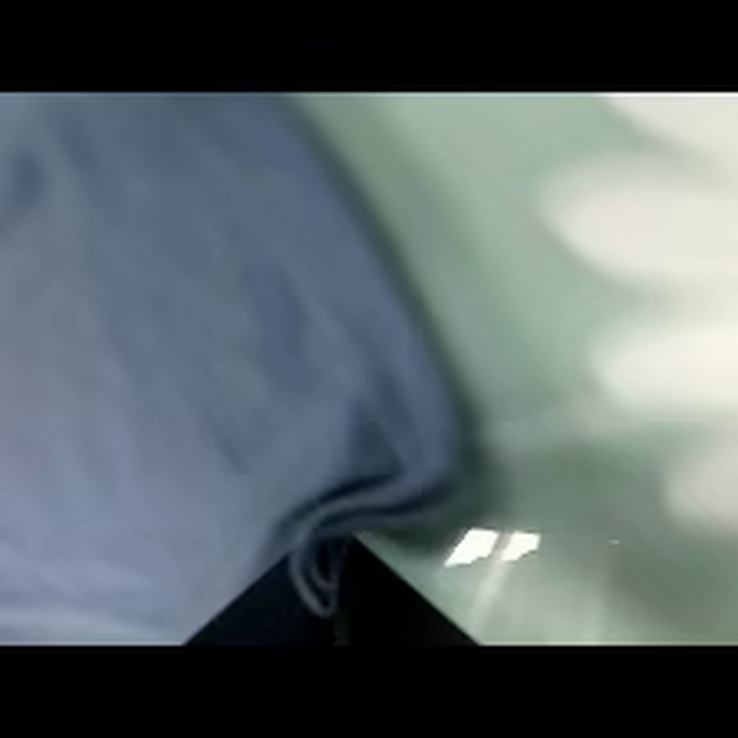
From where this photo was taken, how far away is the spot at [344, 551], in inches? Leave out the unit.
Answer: 7.1
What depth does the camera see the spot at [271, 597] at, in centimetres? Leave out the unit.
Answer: 15.0
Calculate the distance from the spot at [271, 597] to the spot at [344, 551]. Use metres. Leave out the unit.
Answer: 0.034
